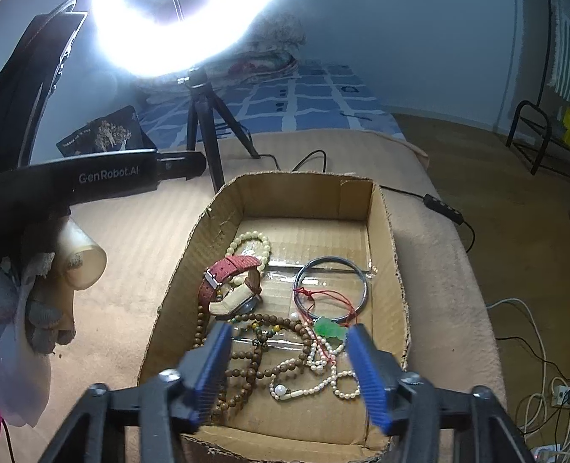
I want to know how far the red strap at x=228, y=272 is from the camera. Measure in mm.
204 mm or so.
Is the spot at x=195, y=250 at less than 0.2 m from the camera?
No
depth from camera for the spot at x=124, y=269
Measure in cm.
The spot at x=124, y=269 sits about 29.9 cm away.
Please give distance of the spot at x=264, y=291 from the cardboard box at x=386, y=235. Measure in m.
Around 0.129 m.
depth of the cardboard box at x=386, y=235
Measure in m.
The camera is 0.220 m from the cardboard box at x=386, y=235.
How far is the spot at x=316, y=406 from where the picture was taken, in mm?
Somewhere near 167 mm.
